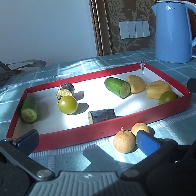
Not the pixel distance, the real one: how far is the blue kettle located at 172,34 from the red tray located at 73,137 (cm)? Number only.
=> 48.0
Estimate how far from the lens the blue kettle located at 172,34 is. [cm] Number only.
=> 44.5
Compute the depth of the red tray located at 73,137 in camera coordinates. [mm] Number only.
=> 195
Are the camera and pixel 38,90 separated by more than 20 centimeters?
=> Yes.
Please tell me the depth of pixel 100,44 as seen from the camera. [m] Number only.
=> 0.689
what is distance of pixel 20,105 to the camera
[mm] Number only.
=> 269
